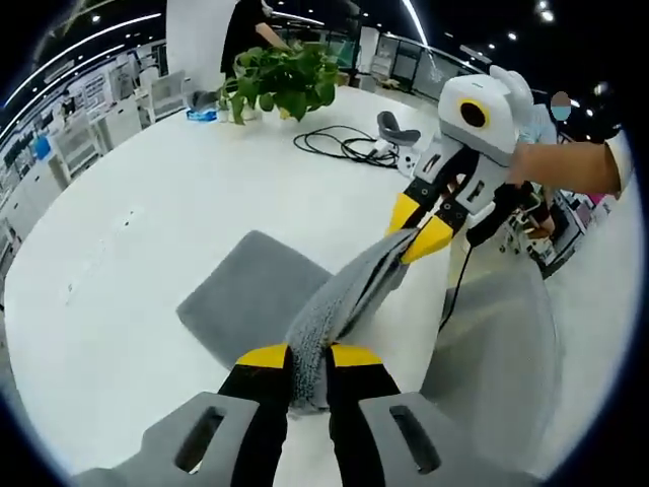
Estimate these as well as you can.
**Which one's nearer, the point at 334,248 or the point at 429,374?**
It looks like the point at 429,374 is nearer.

**Which one's nearer, the point at 331,88 or the point at 311,138?**
It looks like the point at 331,88 is nearer.

**Which one's nearer, the point at 215,94 or the point at 452,200?**
It looks like the point at 452,200 is nearer.

**the depth at the point at 295,286, in centimeters?**
Close to 29.8 centimeters.

